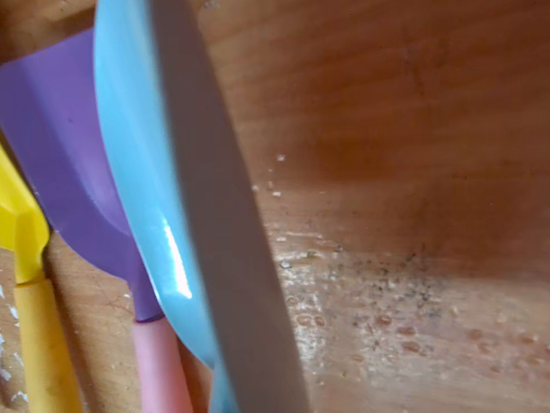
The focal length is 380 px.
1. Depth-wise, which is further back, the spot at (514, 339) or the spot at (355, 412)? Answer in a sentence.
The spot at (355, 412) is deeper.
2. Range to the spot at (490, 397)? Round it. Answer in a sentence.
Its depth is about 5 inches.
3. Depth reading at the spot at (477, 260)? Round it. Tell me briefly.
4 inches from the camera.
